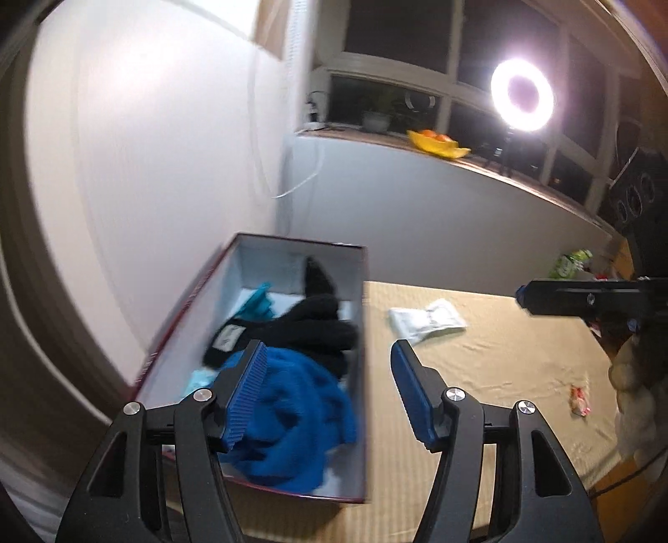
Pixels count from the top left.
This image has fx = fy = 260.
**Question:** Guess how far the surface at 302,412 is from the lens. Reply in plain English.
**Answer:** Roughly 16.5 centimeters from the viewpoint.

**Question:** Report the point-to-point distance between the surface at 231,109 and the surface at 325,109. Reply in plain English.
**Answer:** Close to 111.7 centimeters.

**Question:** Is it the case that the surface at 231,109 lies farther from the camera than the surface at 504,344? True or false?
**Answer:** false

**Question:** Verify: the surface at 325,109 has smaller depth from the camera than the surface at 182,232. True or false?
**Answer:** false

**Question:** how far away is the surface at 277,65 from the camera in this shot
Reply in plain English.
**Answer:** 39.2 centimeters, roughly.

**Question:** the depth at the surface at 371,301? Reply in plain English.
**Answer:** The surface at 371,301 sits about 41.7 centimeters away.

